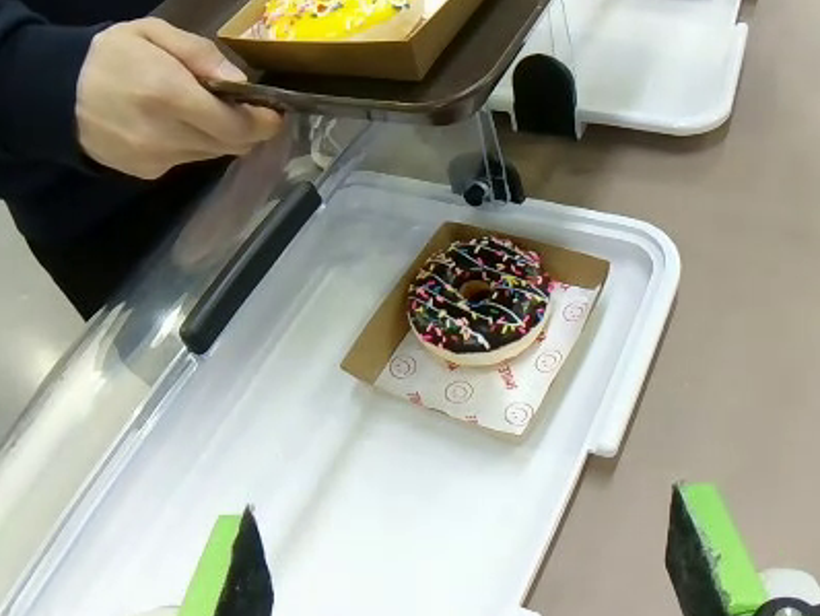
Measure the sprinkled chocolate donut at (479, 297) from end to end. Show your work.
Real span: about 9.1 cm
Edges: (408, 299), (549, 299)
Span in pixels = 549 - 408 = 141 px
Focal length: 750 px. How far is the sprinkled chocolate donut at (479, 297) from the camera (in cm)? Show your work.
Distance from the camera = focal length * real span / span in pixels = 750 * 9.1 / 141 = 48.4 cm
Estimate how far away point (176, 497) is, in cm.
45.8
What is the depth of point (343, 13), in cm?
39.3
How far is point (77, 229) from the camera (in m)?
0.670
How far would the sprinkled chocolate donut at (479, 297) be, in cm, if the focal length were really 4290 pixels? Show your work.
Distance from the camera = focal length * real span / span in pixels = 4290 * 9.1 / 141 = 276.9 cm
